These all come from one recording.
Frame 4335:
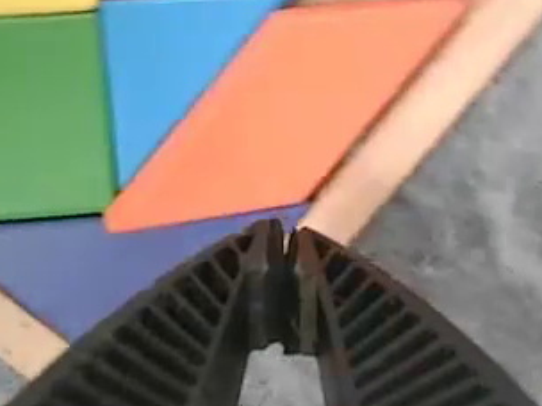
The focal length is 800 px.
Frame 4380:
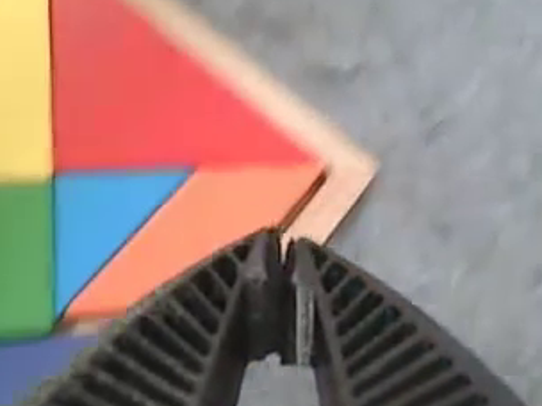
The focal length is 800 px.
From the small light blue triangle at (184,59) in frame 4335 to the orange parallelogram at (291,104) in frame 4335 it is 21 millimetres.
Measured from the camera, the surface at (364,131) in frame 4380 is 238 millimetres away.
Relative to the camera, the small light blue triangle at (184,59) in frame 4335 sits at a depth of 144 millimetres.
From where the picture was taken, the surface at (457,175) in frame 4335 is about 157 millimetres away.
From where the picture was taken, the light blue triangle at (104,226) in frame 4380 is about 201 millimetres away.
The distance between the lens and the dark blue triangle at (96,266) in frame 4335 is 152 millimetres.
